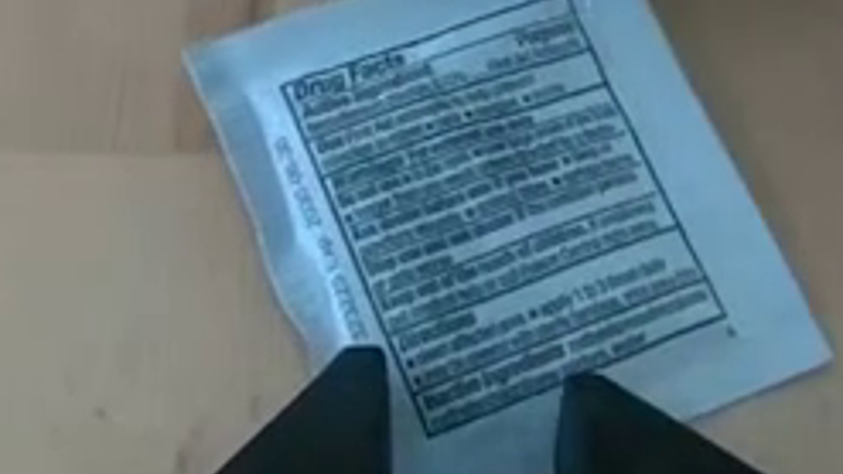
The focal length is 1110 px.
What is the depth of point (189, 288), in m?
0.116
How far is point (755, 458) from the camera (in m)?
0.111
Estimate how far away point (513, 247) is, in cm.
11.9
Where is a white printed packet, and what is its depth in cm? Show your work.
Pixel: (503, 216)
Endpoints: (280, 301), (709, 123)
Span in pixels = √((709 - 280)² + (301 - 123)²) = 464 px
True span ≈ 5.2 cm
Distance = focal length · true span / span in pixels = 1110 · 5.2 / 464 = 12.4 cm
